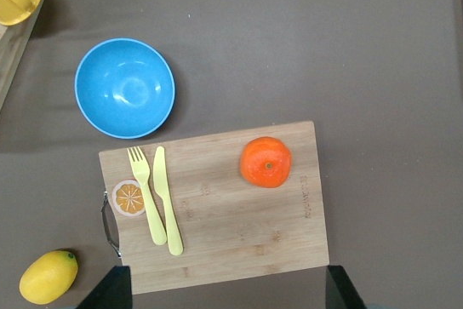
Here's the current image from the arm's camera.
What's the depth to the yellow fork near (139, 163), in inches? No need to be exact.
19 inches
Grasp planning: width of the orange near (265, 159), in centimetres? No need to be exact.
7 centimetres
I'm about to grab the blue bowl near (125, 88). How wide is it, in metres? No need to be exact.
0.13 metres
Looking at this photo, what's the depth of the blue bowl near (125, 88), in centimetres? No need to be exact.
48 centimetres
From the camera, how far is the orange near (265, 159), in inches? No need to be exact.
18 inches
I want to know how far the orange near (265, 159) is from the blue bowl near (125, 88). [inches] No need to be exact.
9 inches
